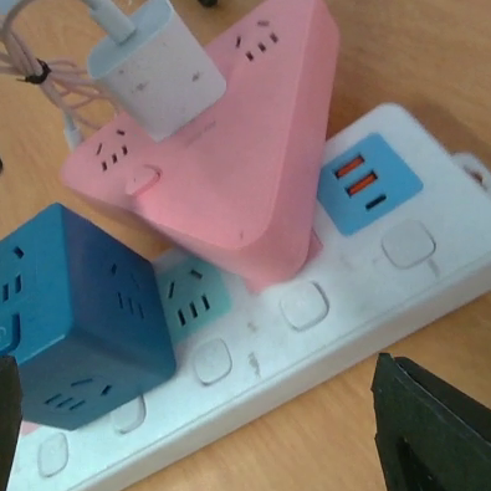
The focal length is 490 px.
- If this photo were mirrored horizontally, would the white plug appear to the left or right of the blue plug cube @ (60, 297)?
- Left
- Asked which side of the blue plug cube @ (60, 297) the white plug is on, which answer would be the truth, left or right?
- Right
